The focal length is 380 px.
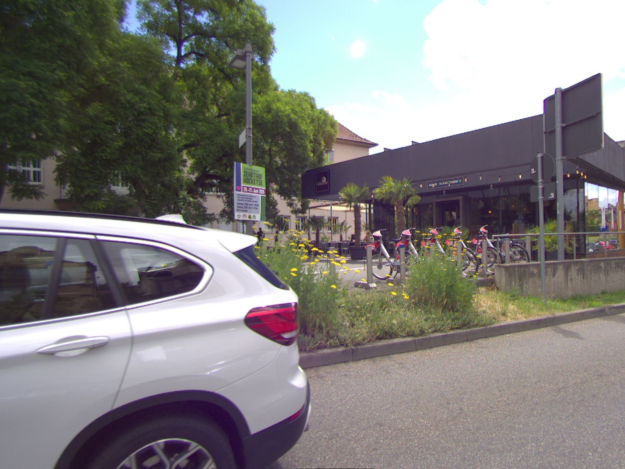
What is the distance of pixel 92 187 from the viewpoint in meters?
11.5

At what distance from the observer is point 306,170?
2013cm

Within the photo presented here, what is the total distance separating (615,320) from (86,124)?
13.2m

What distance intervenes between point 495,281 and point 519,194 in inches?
489

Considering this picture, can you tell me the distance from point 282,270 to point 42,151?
35.1ft

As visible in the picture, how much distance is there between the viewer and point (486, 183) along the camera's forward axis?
16846 millimetres

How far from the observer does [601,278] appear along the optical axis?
9757mm

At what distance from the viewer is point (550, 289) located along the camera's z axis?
28.9ft

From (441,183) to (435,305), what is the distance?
12992mm

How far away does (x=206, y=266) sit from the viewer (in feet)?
6.84

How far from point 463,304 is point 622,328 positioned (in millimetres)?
2720

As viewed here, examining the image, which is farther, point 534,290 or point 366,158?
point 366,158

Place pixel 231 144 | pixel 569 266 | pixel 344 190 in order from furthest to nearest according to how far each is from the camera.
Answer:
pixel 344 190
pixel 231 144
pixel 569 266

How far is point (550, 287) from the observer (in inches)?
347

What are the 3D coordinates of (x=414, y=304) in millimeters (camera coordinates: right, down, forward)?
(1733, 1133, 6374)

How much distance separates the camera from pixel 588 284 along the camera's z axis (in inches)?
374

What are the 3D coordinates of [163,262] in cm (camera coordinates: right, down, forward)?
(-72, 13, 192)

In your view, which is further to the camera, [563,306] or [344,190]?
[344,190]

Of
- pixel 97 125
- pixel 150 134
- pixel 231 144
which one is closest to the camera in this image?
pixel 97 125

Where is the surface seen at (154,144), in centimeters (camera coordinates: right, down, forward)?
(-502, -276, 1273)

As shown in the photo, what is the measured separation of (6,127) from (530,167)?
11.9 meters

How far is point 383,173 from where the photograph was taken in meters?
14.3

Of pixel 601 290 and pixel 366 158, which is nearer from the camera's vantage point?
pixel 601 290
